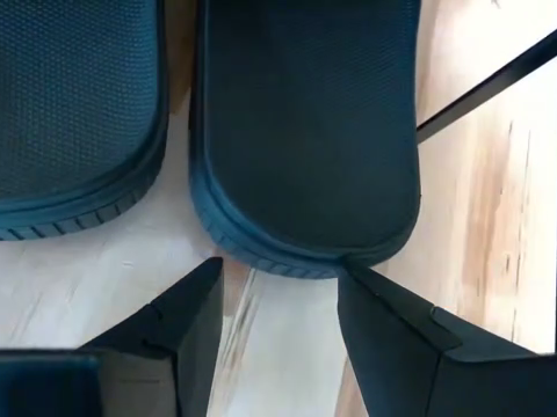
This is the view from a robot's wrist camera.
Find the difference in distance from the camera, the spot at (289, 313) versus the spot at (24, 144). Answer: 4.5 cm
Is the spot at (267, 45) more than 20 cm from where the picture was taken? Answer yes or no. Answer: no
Which is farther out, the spot at (416, 283) or the spot at (453, 81)? Answer: the spot at (453, 81)
So how far away from us is the spot at (339, 226) in this picture? Answer: 11.6 cm
Estimate the distance between the camera and the spot at (396, 49). Answer: 14.4 cm
